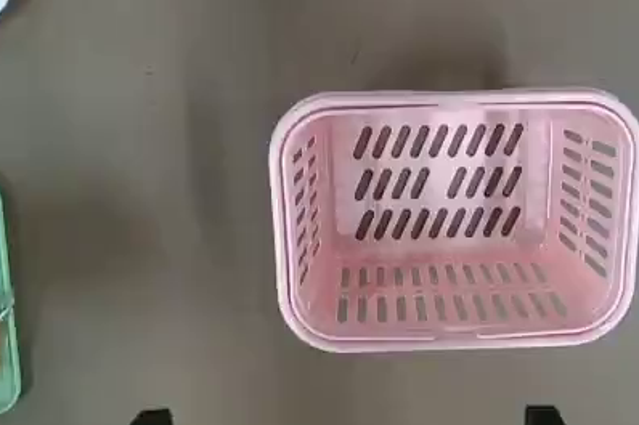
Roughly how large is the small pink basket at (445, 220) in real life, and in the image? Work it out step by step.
True span ≈ 27.3 cm
Edges: (275, 222), (638, 219)
Span in the image = √((638 - 275)² + (222 - 219)²) = 363 px
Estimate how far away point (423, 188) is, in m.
0.61
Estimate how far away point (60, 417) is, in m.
0.67
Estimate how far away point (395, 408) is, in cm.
67.0
